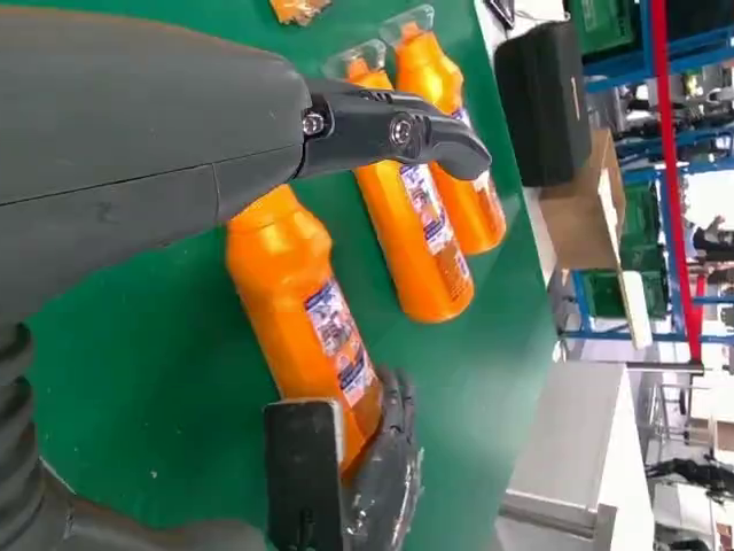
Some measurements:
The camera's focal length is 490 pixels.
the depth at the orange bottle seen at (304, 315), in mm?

354 mm

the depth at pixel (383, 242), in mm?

517 mm

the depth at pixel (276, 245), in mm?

338 mm

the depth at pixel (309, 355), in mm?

360 mm

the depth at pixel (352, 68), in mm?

457 mm

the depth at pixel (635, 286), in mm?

871 mm

